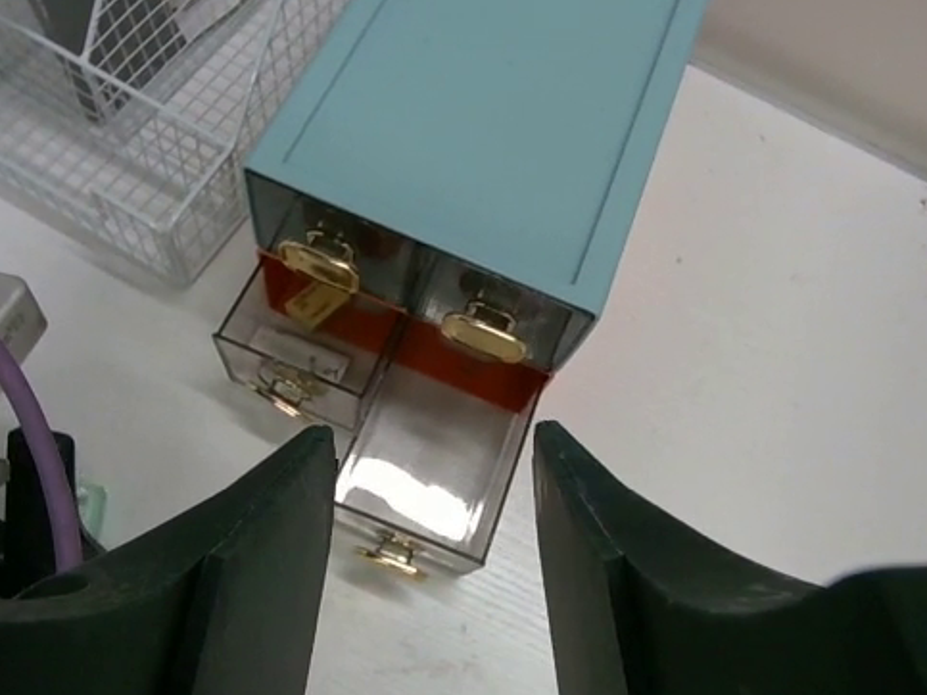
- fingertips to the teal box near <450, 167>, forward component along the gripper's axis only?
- 190 millimetres
